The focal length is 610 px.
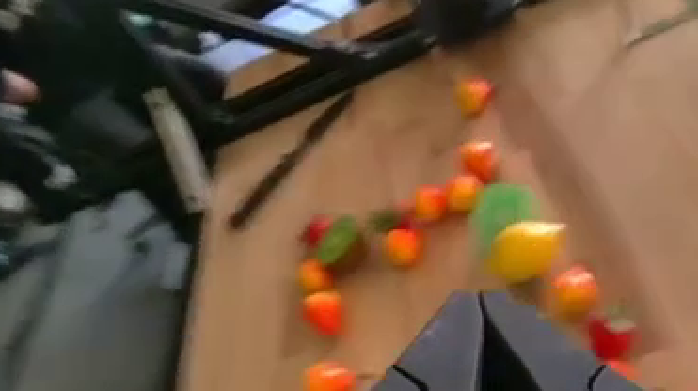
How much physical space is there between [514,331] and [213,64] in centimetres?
88.4

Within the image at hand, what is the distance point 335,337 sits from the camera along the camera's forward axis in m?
0.515

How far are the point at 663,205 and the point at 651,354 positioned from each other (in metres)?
0.125

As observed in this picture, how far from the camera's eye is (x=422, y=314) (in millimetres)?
485

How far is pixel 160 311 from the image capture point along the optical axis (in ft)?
2.163

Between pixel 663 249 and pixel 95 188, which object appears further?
pixel 95 188

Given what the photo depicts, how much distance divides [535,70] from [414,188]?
0.182 m

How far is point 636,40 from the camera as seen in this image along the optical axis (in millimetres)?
573

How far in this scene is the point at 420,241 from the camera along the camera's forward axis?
1.761 ft

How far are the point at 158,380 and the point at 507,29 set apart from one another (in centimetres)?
52.1

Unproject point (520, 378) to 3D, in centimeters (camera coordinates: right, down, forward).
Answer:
(2.1, 2.3, 7.2)

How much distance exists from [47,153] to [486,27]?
1.945ft

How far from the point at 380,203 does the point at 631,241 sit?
0.245 meters

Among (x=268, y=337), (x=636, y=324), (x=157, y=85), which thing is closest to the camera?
(x=636, y=324)

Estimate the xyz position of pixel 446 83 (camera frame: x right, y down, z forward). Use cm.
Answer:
(11.1, -12.5, 67.5)

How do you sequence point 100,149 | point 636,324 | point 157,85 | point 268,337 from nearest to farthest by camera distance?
point 636,324 → point 268,337 → point 157,85 → point 100,149

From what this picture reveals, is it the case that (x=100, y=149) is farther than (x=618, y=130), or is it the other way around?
(x=100, y=149)

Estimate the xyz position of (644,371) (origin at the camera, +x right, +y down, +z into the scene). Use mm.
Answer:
(191, 114, 369)

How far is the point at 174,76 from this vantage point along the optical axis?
745 millimetres

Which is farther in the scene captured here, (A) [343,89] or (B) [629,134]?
(A) [343,89]

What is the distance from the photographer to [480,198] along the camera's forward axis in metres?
0.501

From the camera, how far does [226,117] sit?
810mm

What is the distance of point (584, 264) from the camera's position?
17.39 inches
